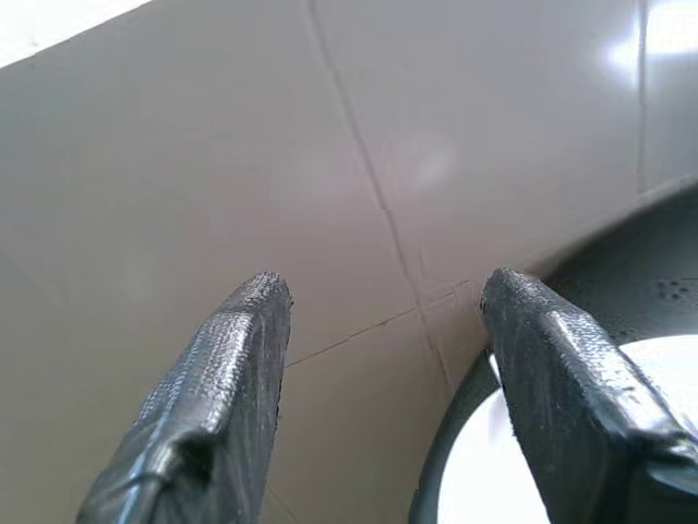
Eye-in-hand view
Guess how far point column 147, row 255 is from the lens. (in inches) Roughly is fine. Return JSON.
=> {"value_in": 10}
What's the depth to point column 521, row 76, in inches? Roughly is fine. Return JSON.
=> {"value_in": 10}
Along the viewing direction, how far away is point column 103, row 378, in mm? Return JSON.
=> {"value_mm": 287}
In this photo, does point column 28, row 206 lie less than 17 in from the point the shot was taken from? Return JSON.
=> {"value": true}
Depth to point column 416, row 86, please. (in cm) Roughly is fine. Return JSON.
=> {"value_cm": 24}
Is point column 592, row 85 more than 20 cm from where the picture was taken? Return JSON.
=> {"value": true}
